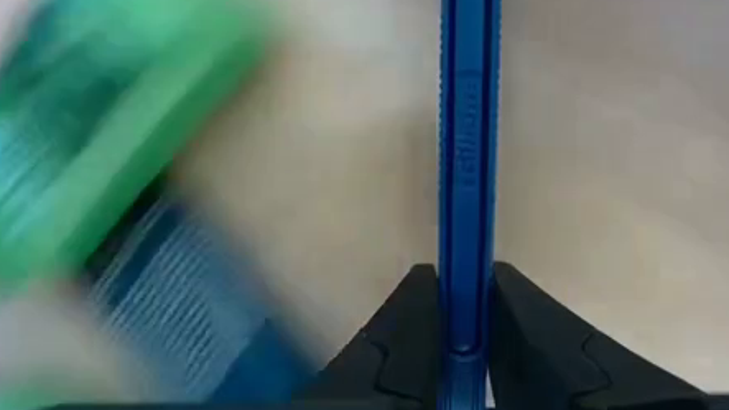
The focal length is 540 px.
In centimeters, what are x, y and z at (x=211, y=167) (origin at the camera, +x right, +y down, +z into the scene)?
(-3.5, -0.9, 13.0)

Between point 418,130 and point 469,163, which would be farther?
point 418,130

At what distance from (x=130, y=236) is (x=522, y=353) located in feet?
0.319

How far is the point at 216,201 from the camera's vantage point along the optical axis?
0.434 ft

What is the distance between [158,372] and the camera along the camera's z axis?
0.133 m

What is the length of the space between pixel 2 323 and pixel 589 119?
0.171 m

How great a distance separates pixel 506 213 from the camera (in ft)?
0.364

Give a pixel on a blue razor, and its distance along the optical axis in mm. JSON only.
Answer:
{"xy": [468, 106], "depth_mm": 88}

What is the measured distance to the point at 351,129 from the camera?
4.60 inches

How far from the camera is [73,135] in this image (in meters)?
0.106

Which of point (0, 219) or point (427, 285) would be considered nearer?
point (427, 285)

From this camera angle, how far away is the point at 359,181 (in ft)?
0.392

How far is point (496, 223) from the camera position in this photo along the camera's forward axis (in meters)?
0.112

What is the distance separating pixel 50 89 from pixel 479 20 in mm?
79

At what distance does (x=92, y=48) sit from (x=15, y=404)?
0.108 meters

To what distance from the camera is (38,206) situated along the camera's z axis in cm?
11.5

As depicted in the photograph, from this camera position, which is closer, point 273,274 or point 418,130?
point 418,130

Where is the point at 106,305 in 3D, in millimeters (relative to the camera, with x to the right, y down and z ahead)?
(-64, 25, 140)
